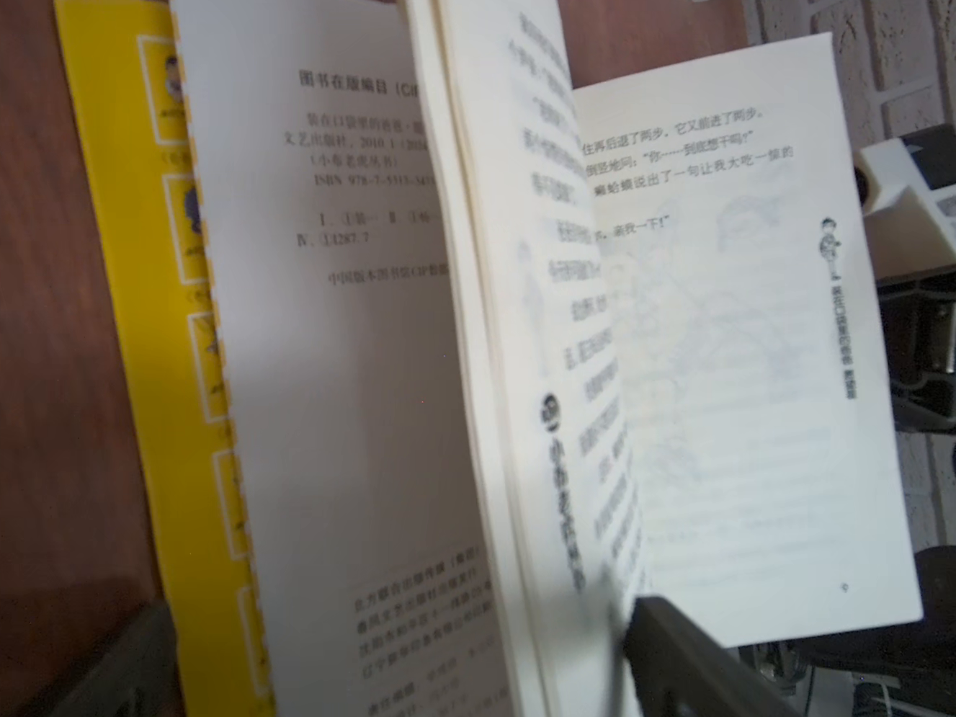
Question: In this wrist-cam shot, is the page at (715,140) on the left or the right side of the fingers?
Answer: right

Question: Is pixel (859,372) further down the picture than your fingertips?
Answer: no

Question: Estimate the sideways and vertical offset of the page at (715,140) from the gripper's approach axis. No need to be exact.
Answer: right by 11 centimetres and up by 7 centimetres

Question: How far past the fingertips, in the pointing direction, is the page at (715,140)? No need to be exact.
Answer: 12 centimetres

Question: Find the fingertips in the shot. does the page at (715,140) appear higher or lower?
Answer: higher

